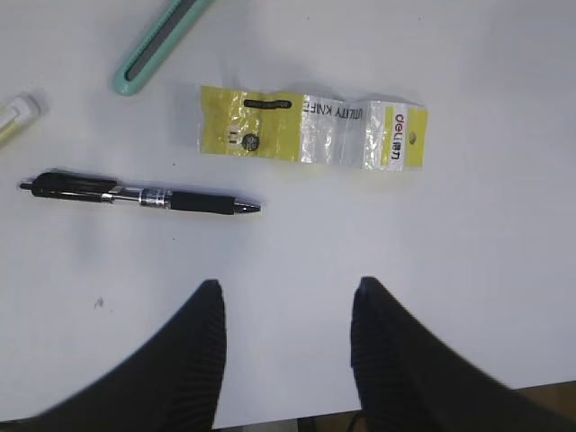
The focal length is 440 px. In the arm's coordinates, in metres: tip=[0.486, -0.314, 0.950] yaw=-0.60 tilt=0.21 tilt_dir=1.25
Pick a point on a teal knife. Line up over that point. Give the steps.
Teal knife: at (181, 15)
Spot straight below the gripper: (295, 185)
Error right in the picture ≈ -0.066 m
Error up in the picture ≈ 0.098 m
Picture right, in the arm's axes = (cos(yaw), sin(yaw)) = (cos(-0.60), sin(-0.60)) = (0.825, -0.565)
Picture up, in the arm's axes = (-sin(yaw), cos(yaw)) = (0.565, 0.825)
Move = error right × picture right + error up × picture up = -0.066 × (0.825, -0.565) + 0.098 × (0.565, 0.825) = (0.001, 0.118) m
Target = tip + move = (0.486, -0.314) + (0.001, 0.118) = (0.487, -0.196) m
Distance to move = √(0.001² + 0.118²) = 0.118 m
Already lined up (within 0.02 m)? 0.118 ≥ 0.02, so no
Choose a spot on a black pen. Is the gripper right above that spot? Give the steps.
Black pen: at (57, 184)
Spot straight below the gripper: (295, 185)
Error right in the picture ≈ -0.144 m
Error up in the picture ≈ 0.001 m
Picture right, in the arm's axes = (cos(yaw), sin(yaw)) = (cos(-0.60), sin(-0.60)) = (0.825, -0.565)
Picture up, in the arm's axes = (-sin(yaw), cos(yaw)) = (0.565, 0.825)
Move = error right × picture right + error up × picture up = -0.144 × (0.825, -0.565) + 0.001 × (0.565, 0.825) = (-0.118, 0.082) m
Target = tip + move = (0.486, -0.314) + (-0.118, 0.082) = (0.368, -0.232) m
Distance to move = √((-0.118)² + 0.082²) = 0.144 m
Lined up (within 0.02 m)? 0.144 ≥ 0.02, so no
